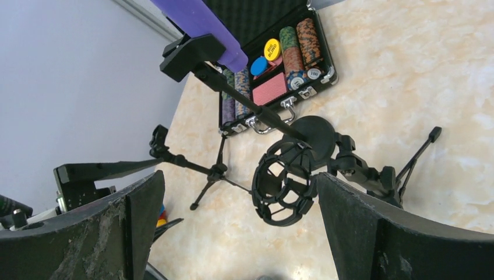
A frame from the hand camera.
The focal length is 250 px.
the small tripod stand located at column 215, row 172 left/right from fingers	left 7 centimeters
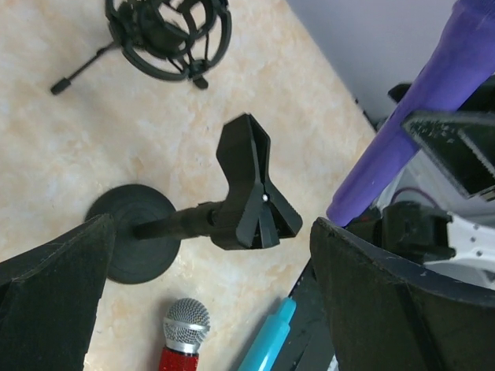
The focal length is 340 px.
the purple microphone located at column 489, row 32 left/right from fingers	right 16 centimeters
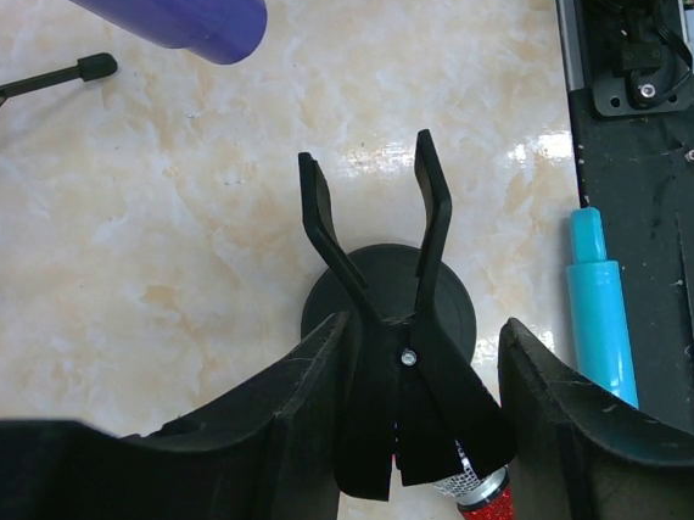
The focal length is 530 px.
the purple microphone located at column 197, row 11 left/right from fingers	left 5 centimeters
